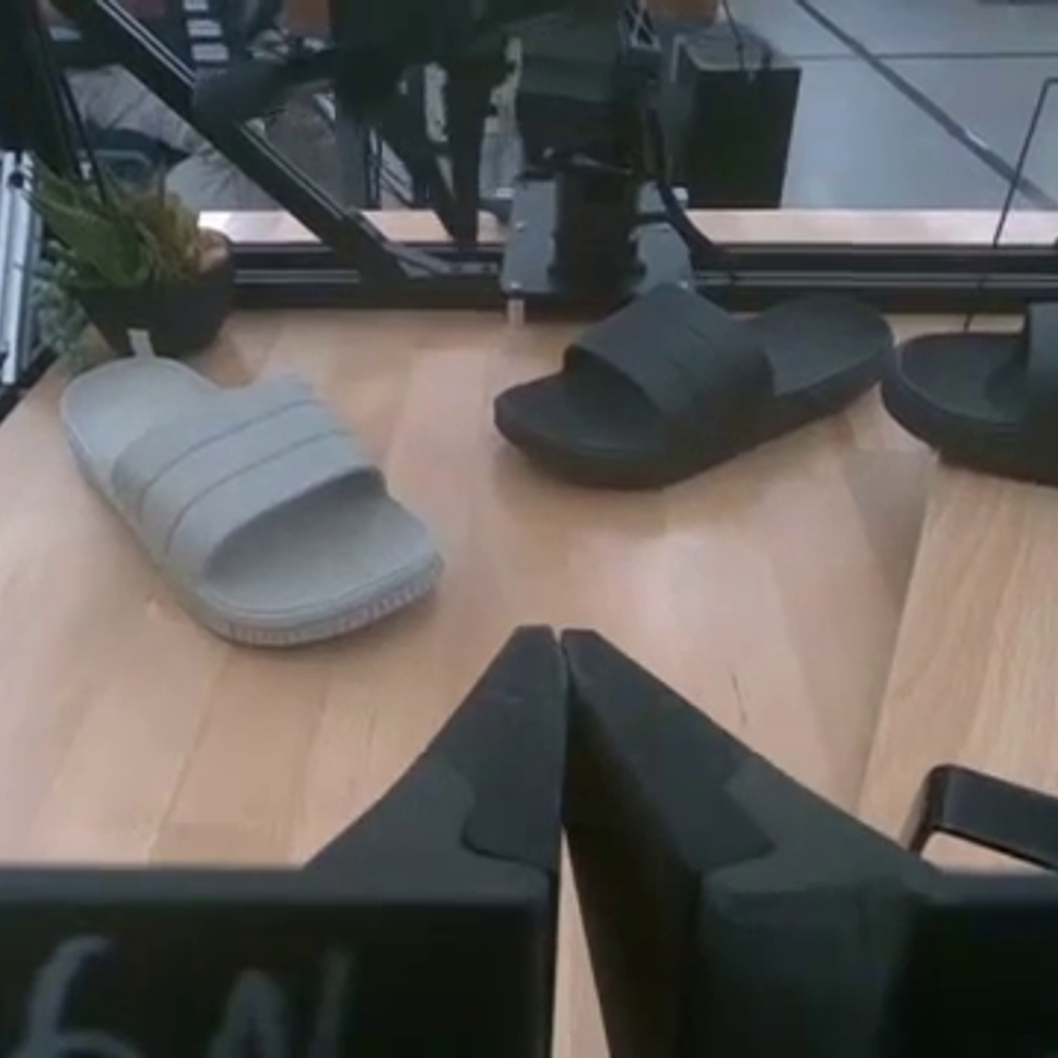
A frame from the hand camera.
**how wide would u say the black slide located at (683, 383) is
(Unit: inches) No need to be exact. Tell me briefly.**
Close to 4 inches.

